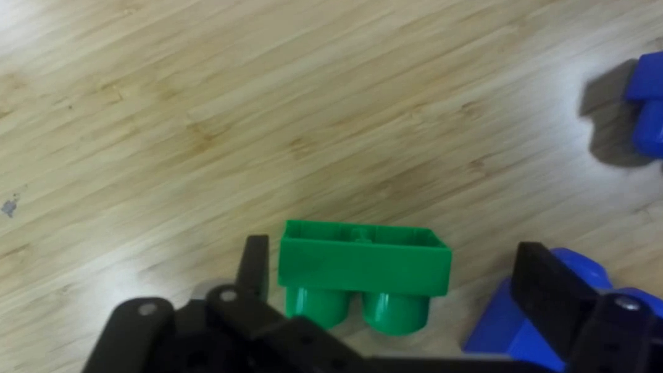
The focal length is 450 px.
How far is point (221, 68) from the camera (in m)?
0.186
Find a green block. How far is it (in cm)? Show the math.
Pixel: (383, 261)
Opposite edges: (278, 273), (447, 283)
Size in pixels = sqrt((447 - 278)^2 + (283 - 273)^2) = 169 px
Physical size: about 5.8 cm
Distance = focal length * physical size / size in pixels = 450 * 5.8 / 169 = 15.4 cm
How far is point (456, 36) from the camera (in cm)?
18.6
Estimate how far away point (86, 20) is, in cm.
18.6
